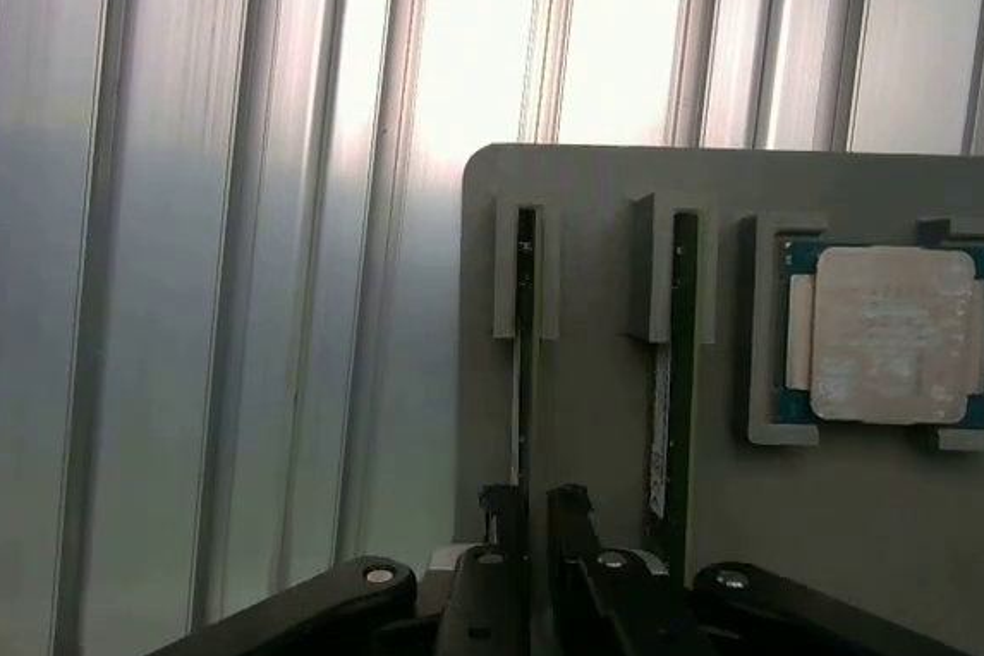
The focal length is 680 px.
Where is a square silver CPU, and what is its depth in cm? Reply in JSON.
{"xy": [890, 334], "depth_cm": 16.3}
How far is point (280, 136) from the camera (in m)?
0.185
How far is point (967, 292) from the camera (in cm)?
16.2
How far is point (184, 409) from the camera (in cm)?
18.7
